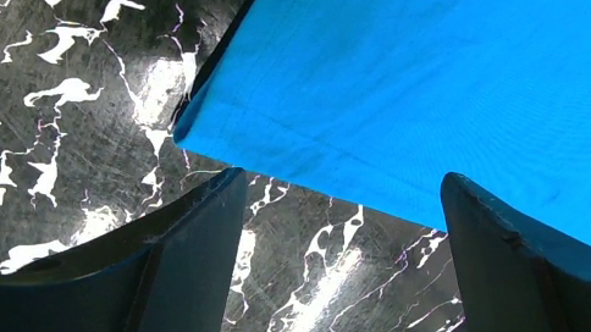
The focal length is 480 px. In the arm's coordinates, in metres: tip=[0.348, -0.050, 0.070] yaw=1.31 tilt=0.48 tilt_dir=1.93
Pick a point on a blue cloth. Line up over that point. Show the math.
Blue cloth: pixel (498, 5)
Where the gripper would land: (288, 93)
Gap right in the image ≈ 0.098 m
Gap up in the image ≈ 0.026 m
Image right, in the arm's axes = (cos(yaw), sin(yaw)) = (cos(1.31), sin(1.31)) = (0.258, 0.966)
Image up, in the arm's axes = (-sin(yaw), cos(yaw)) = (-0.966, 0.258)
Move = gap right × image right + gap up × image up = 0.098 × (0.258, 0.966) + 0.026 × (-0.966, 0.258) = (0.000, 0.101) m
New position = tip + move = (0.348, -0.050) + (0.000, 0.101) = (0.348, 0.051) m
Distance to move = √(0.000² + 0.101²) = 0.101 m
Lined up already (within 0.02 m)? 0.101 ≥ 0.02, so no
